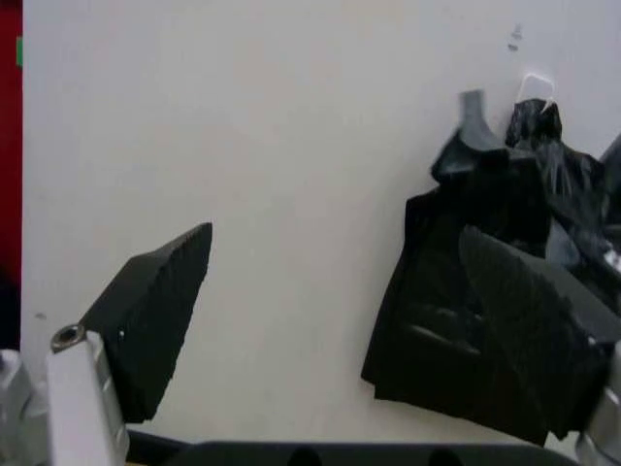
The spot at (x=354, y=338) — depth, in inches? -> About 21.4 inches.
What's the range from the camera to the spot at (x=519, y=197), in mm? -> About 424 millimetres.
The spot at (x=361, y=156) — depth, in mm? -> About 493 millimetres.
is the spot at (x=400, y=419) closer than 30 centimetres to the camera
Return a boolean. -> False
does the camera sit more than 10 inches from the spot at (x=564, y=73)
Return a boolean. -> True
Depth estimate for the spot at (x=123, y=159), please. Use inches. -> About 18.9 inches.
